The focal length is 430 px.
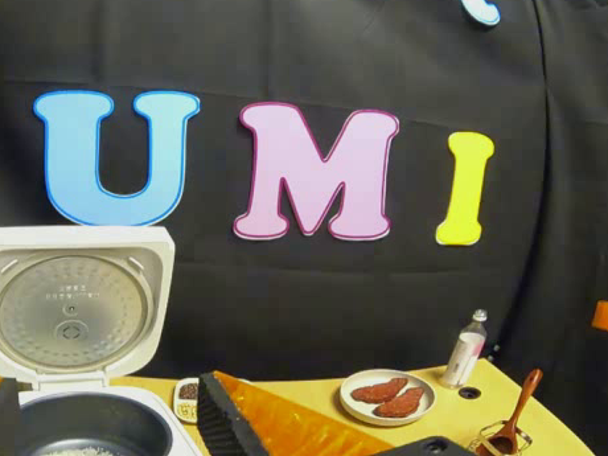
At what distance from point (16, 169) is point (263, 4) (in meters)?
0.672

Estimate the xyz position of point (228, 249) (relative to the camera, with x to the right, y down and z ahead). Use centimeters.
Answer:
(-15.7, 4.9, 86.6)

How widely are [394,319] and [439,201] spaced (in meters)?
0.311

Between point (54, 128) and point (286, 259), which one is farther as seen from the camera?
point (286, 259)

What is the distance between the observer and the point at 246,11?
791mm

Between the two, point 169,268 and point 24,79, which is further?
point 24,79

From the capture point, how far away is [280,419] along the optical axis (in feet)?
0.392

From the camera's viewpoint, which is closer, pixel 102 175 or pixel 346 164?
pixel 102 175

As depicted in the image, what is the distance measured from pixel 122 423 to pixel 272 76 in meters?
0.771

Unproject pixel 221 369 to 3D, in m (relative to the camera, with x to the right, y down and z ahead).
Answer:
(-0.161, 0.363, 0.907)

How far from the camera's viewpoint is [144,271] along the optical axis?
0.471 metres

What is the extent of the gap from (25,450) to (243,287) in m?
0.566

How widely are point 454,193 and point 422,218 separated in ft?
0.353

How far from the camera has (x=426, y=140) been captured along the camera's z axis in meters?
0.937

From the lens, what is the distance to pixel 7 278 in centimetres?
37.0

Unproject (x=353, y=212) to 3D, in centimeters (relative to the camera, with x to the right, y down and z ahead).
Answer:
(11.0, -3.6, 92.7)

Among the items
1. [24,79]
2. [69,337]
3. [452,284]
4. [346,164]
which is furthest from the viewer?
[452,284]

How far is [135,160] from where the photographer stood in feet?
2.542

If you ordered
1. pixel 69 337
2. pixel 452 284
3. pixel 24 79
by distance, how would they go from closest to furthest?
pixel 69 337 → pixel 24 79 → pixel 452 284

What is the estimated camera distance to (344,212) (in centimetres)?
92.2

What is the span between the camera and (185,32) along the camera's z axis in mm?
758

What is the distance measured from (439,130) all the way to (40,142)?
0.882 m

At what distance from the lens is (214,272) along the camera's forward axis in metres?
0.863
